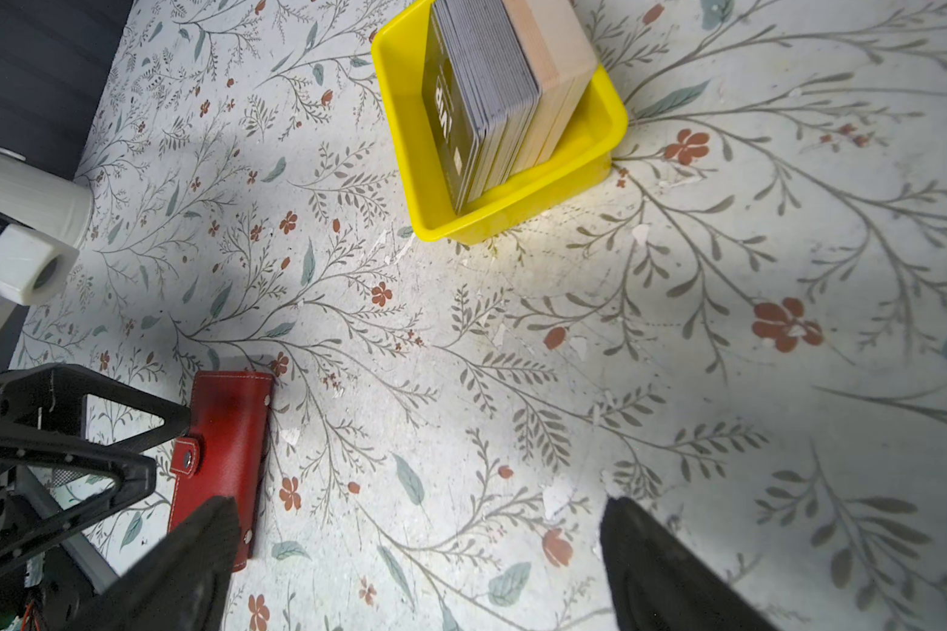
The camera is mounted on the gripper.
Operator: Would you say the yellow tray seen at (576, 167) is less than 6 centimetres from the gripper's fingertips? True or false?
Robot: false
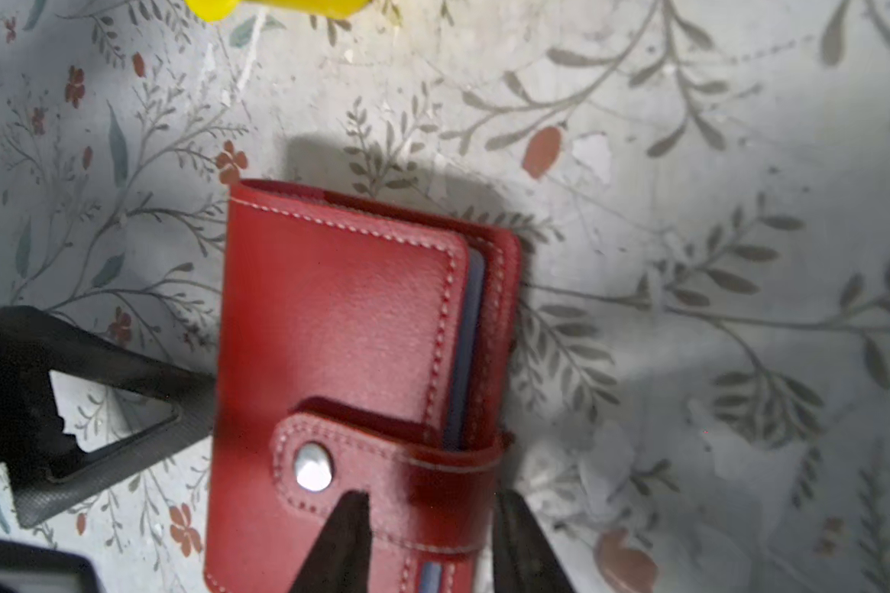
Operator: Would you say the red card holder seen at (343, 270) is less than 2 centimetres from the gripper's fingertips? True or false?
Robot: false
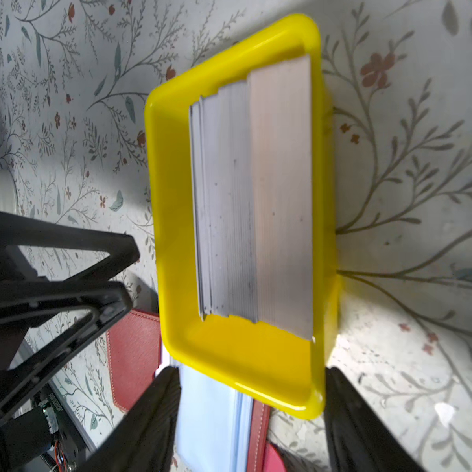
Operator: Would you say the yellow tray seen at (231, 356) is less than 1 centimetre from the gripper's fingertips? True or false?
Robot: false
